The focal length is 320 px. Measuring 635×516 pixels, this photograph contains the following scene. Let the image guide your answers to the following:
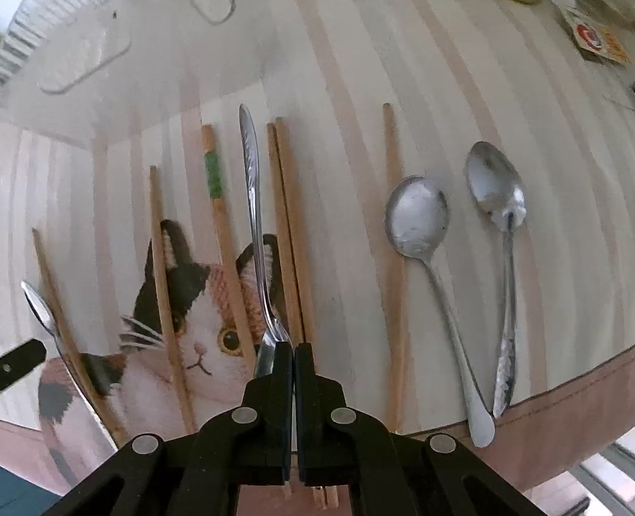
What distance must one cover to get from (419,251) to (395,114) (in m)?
0.090

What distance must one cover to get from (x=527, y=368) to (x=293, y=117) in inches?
8.95

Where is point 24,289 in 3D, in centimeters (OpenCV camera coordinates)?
(-28.4, 2.7, 21.2)

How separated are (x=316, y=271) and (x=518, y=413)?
17.1 centimetres

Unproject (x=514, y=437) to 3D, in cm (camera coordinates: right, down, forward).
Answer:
(14.1, 12.2, 16.6)

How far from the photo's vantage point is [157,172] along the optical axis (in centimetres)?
20.6

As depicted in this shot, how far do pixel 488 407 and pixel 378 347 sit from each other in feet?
0.288

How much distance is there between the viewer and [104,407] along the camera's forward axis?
0.197 meters

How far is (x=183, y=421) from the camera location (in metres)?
0.189

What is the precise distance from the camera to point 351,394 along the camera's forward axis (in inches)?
7.10

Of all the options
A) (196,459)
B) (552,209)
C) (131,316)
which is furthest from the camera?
(131,316)

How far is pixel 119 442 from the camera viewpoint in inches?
7.63

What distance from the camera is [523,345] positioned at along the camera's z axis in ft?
0.561

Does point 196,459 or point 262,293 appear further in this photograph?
point 262,293

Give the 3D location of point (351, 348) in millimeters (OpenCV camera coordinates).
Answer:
(20, 53, 183)

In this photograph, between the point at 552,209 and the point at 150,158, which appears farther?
the point at 150,158

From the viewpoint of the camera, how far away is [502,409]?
0.165 meters

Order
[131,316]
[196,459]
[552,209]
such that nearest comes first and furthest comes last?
1. [196,459]
2. [552,209]
3. [131,316]

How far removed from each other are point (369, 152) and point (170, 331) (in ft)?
0.571

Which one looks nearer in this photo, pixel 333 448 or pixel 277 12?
pixel 333 448

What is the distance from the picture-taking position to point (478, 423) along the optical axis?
0.166 meters

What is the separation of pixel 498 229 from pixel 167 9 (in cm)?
22.6

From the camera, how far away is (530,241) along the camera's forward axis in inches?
6.90
